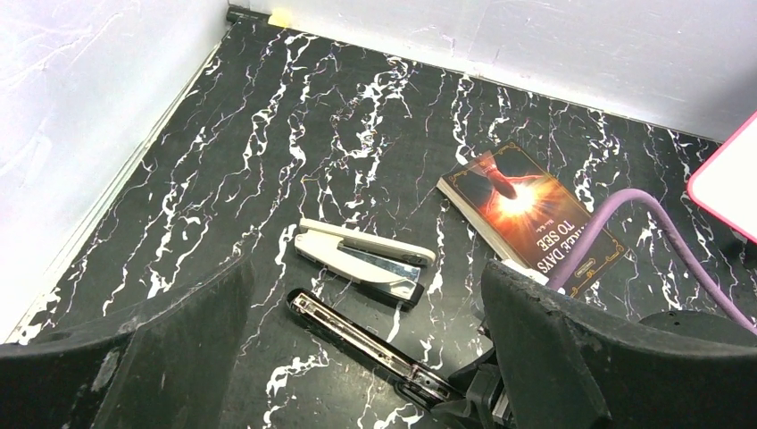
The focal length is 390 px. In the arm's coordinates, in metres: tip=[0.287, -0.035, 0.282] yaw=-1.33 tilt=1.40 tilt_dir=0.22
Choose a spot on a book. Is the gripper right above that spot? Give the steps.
Book: pixel (527, 214)
Spot straight below the gripper: (335, 370)
Error right in the image ≈ 0.230 m
Error up in the image ≈ 0.185 m
Image right, in the arm's axes = (cos(yaw), sin(yaw)) = (cos(-1.33), sin(-1.33)) = (0.238, -0.971)
Image up, in the arm's axes = (-sin(yaw), cos(yaw)) = (0.971, 0.238)
Move = error right * image right + error up * image up = 0.230 * (0.238, -0.971) + 0.185 * (0.971, 0.238) = (0.234, -0.179) m
Goal = tip + move = (0.287, -0.035) + (0.234, -0.179) = (0.521, -0.214) m
Distance to move = sqrt(0.234^2 + (-0.179)^2) = 0.295 m
Lined up (within 0.02 m)? 0.295 >= 0.02, so no
